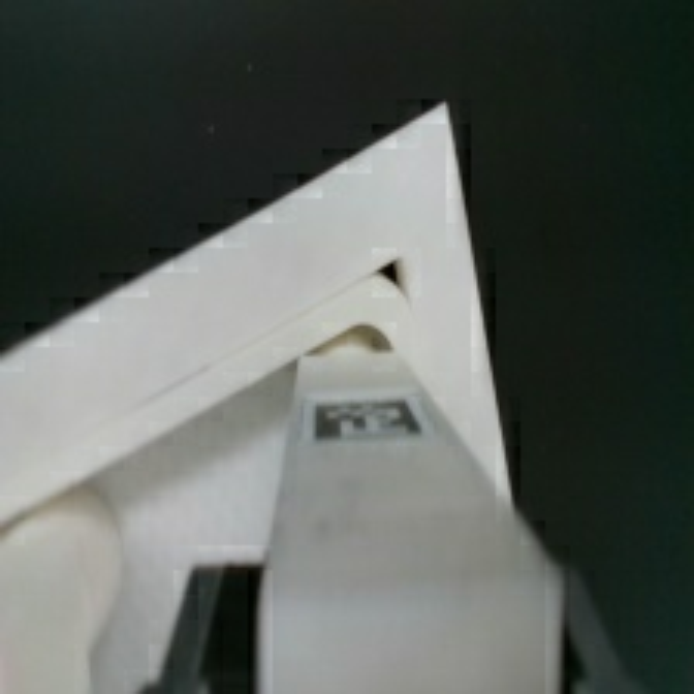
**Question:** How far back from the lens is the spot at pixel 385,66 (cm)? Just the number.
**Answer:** 17.3

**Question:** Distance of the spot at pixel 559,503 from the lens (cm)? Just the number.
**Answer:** 18.8

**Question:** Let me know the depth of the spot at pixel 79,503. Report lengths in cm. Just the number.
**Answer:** 16.1

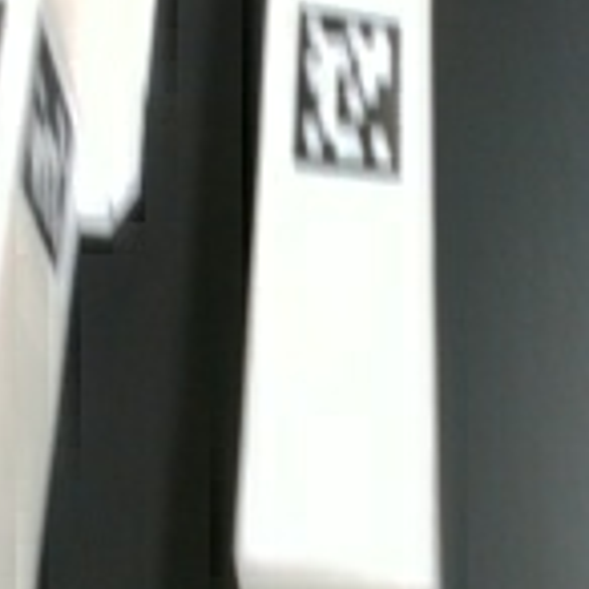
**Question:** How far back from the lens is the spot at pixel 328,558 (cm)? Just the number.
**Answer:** 9.7

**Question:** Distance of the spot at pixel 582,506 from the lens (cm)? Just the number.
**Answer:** 12.9

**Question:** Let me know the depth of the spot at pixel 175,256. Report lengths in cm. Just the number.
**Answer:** 14.4

